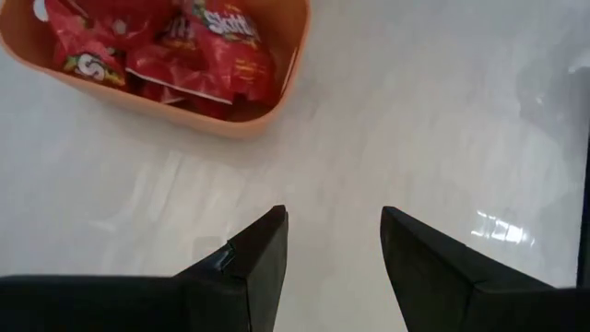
Compare the depth of pixel (416, 265) and pixel (181, 171); which is closer to the camera? Answer: Pixel (416, 265)
Of pixel (80, 265) and pixel (367, 17), which has the smaller depth? Answer: Pixel (80, 265)
Is it pixel (297, 291) or pixel (481, 116) that's farther from the camera? Answer: Pixel (481, 116)
What's the distance to pixel (26, 266) from the camera position, in centimetres? Answer: 18.7 centimetres
